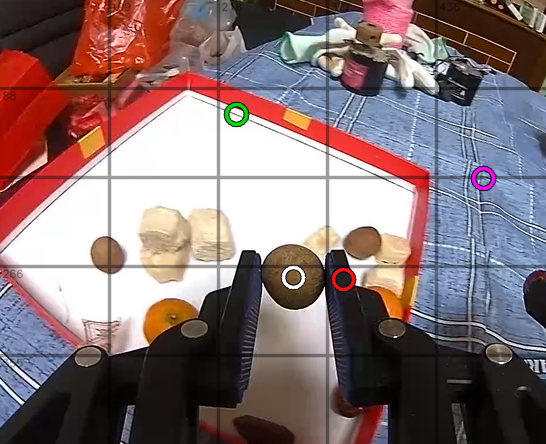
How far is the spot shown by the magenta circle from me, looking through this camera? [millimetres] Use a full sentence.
In this image, the depth of the spot shown by the magenta circle is roughly 344 millimeters.
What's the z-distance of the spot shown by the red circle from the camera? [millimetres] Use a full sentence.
The camera depth at the spot shown by the red circle is 102 millimeters.
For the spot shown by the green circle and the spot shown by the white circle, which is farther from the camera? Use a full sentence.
For the spot shown by the green circle versus the spot shown by the white circle, the deeper object is the spot shown by the green circle.
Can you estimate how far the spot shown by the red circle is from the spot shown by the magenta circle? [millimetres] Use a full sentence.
Taking depth into account, the spot shown by the magenta circle and the spot shown by the red circle are 328 millimeters apart.
